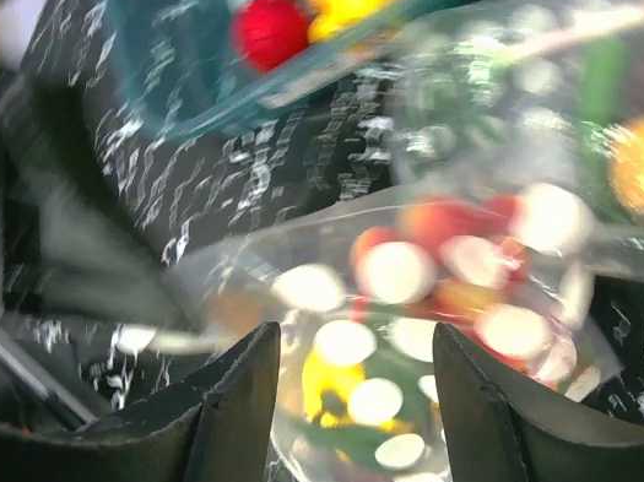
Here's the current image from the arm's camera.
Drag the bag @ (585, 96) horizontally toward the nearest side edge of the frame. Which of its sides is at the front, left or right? right
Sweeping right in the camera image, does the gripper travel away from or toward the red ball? away from
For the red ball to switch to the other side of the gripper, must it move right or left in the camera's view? right
